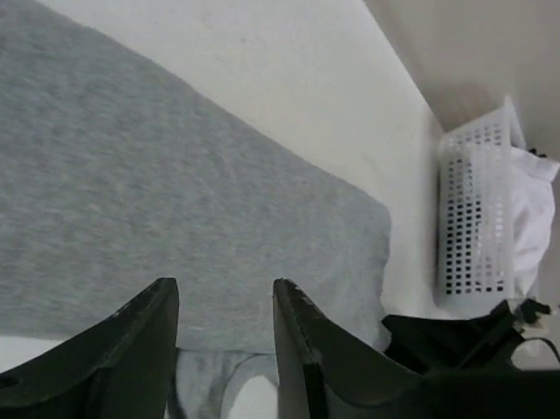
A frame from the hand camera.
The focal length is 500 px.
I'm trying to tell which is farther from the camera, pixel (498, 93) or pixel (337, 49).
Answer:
The more distant is pixel (498, 93).
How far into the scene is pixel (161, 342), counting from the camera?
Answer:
About 12.6 cm.
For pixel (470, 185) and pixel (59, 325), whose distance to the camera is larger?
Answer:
I'd go with pixel (470, 185).
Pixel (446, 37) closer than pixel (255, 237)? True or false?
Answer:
False.
